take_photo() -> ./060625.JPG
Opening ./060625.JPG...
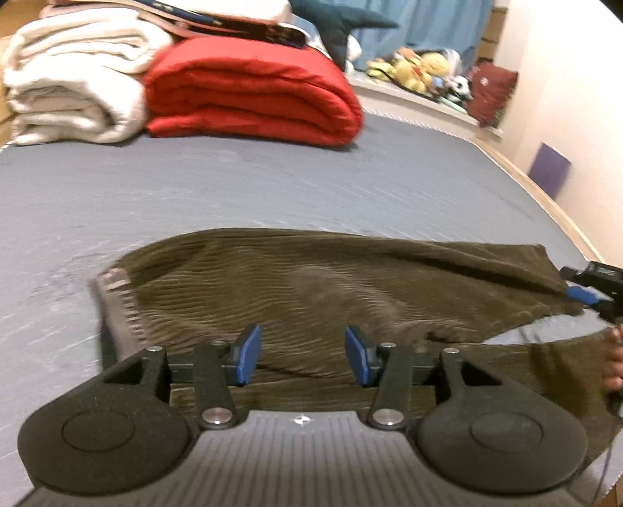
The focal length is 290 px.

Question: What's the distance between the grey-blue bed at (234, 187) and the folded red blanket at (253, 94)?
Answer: 284 millimeters

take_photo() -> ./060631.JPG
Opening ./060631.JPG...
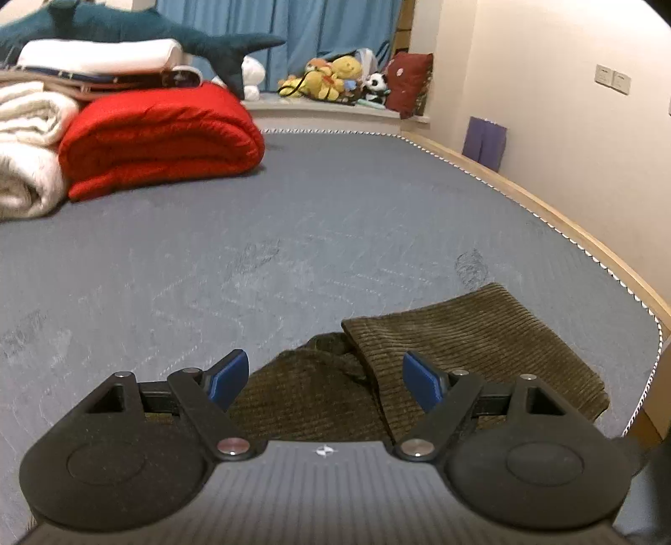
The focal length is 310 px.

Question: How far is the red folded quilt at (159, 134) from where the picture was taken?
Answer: 647 millimeters

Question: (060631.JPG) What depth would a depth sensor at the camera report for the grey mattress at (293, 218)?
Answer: 665 millimeters

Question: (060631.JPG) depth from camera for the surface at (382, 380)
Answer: 309 millimeters

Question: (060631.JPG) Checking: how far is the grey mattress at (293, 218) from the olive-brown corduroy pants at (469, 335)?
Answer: 440 millimeters

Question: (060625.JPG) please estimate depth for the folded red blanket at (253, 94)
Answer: 636 millimeters

